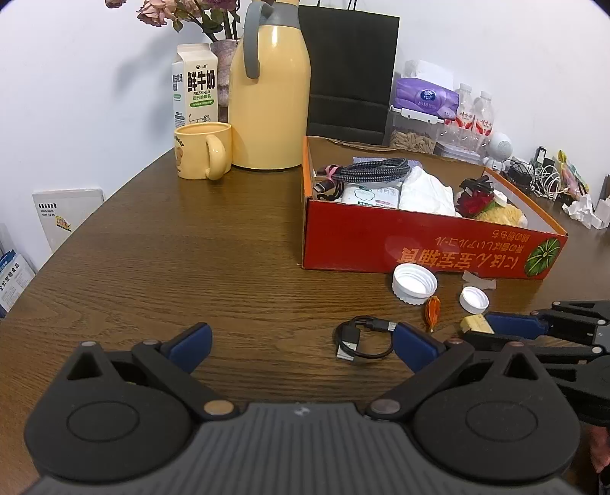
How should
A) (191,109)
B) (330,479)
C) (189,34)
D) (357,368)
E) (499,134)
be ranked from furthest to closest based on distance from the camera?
(499,134) > (189,34) > (191,109) > (357,368) > (330,479)

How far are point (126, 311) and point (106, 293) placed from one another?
0.036 m

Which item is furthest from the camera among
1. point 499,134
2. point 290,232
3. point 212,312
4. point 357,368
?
point 499,134

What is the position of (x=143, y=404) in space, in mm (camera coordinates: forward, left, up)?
(53, 38, -36)

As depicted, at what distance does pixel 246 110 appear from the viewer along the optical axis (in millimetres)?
405

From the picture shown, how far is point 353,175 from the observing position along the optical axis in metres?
0.284

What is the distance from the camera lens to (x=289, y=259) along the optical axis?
0.894ft

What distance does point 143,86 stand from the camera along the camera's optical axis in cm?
57.2

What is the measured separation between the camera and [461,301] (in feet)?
0.768

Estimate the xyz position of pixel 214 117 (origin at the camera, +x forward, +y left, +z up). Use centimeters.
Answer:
(50.5, 17.8, 27.5)

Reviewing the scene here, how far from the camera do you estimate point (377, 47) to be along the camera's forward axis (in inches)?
17.38

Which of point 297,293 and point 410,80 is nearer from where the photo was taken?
point 297,293

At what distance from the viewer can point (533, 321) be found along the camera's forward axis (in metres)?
0.160

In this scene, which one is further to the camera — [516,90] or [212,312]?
[516,90]

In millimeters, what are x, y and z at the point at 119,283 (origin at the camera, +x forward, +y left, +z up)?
(225, 171, -27)

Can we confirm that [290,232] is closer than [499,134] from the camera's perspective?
Yes

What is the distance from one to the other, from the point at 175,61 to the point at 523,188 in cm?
90.3

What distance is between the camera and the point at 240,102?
0.401 meters

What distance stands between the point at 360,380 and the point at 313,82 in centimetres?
54.3

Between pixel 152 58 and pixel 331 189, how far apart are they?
0.652 meters

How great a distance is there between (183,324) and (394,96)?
0.578 meters

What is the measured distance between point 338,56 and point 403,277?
473mm

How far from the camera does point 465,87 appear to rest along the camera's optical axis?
1.767 feet
